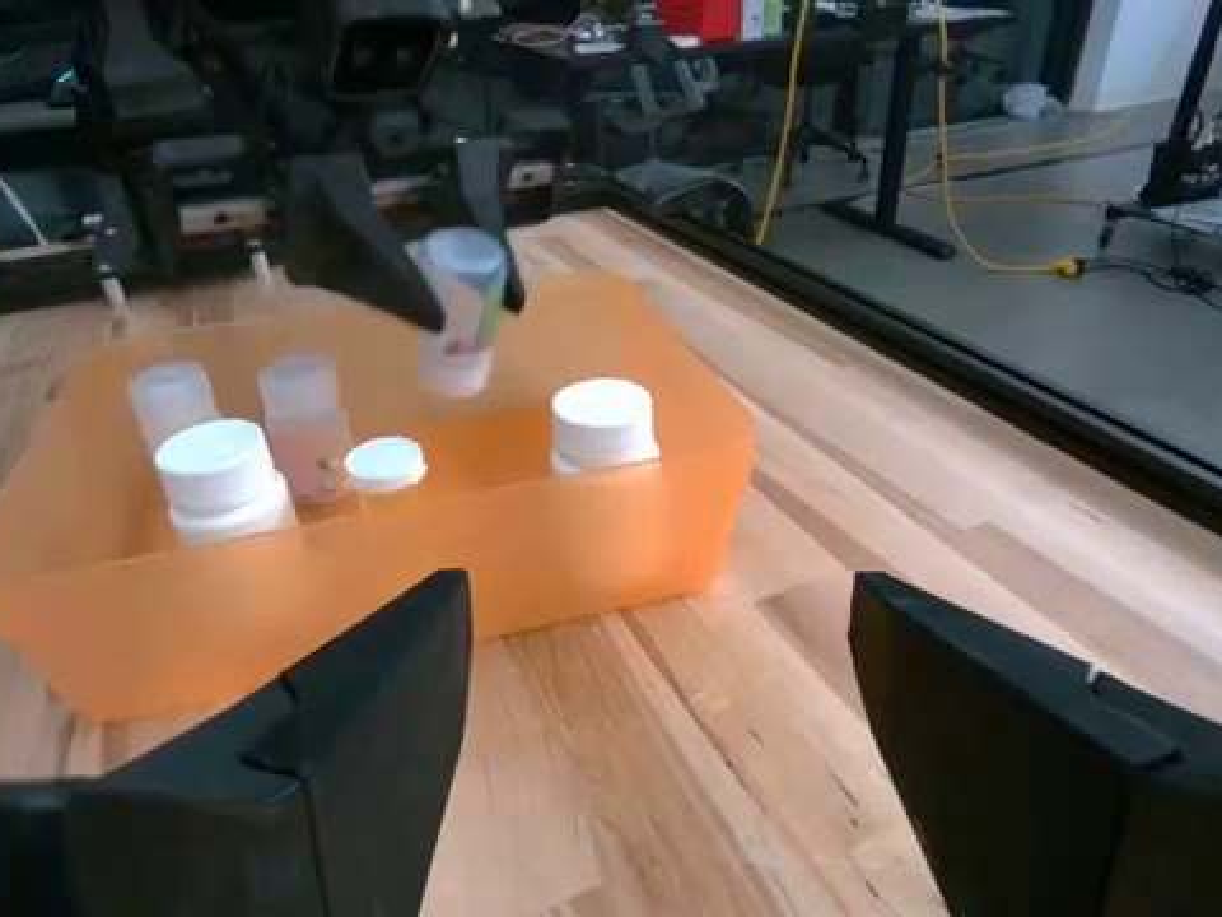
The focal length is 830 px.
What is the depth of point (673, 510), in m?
0.28
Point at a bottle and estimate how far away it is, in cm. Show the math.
Location: (306, 419)
Endpoints: (292, 355), (323, 499)
Size in the image = √((323 - 292)² + (499 - 355)²) = 147 px
True size ≈ 6.4 cm
Depth = focal length · true size / size in the image = 830 · 6.4 / 147 = 36.1 cm
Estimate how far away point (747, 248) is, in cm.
62.3
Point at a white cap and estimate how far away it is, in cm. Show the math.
Location: (385, 467)
Endpoints: (350, 476), (420, 453)
Size in the image = √((420 - 350)² + (476 - 453)²) = 74 px
True size ≈ 2.4 cm
Depth = focal length · true size / size in the image = 830 · 2.4 / 74 = 26.9 cm
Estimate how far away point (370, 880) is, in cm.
7.1
